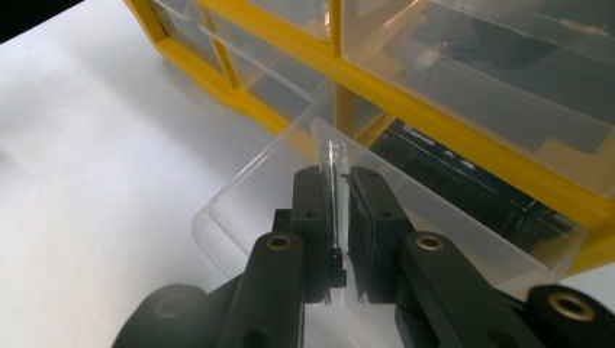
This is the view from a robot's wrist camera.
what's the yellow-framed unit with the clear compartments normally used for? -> storing small items
Now determine: point (538, 186) or the drawer at pixel (250, 189), which is farther from the camera? -> The drawer at pixel (250, 189).
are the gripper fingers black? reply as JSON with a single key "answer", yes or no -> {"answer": "yes"}
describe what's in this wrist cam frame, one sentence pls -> A black two-finger gripper is in front of an open clear plastic drawer of a yellow-framed organizer on a white surface, with a slim transparent object between its fingers.
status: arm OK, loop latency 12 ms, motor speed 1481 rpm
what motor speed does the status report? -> 1481 rpm
Along the camera's depth axis, how much farther is point (92, 96) than point (248, 50)? -> ~0.140 m.
